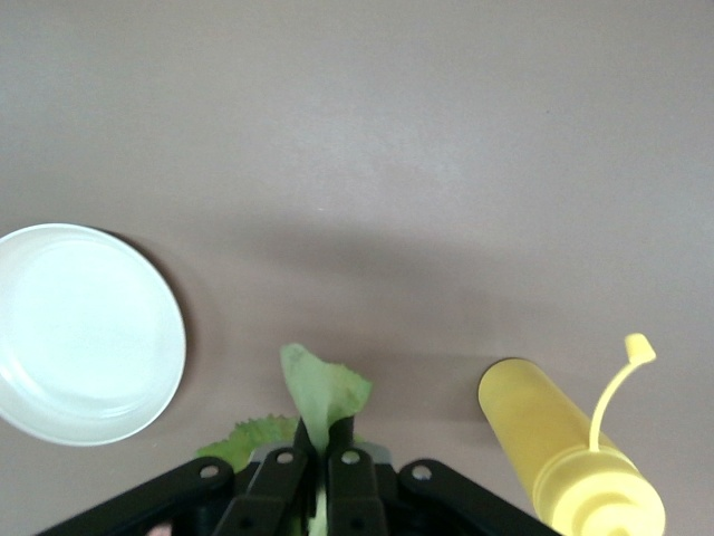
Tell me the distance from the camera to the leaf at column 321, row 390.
0.149 m, roughly.

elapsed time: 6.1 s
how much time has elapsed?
6.1 s have elapsed.

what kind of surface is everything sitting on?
it's a plain, smooth greyish surface, probably a tabletop.

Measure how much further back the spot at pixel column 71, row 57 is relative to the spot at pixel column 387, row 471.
It's 0.231 m deeper.

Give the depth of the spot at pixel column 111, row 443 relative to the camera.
The depth is 0.411 m.

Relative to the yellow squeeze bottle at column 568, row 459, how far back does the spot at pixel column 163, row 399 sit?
0.129 m behind.

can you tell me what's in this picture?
a black gripper is holding something green and leafy over a plain grey surface, with a white round dish on the left and a yellow squeeze bottle on the right.

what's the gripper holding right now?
a green leaf

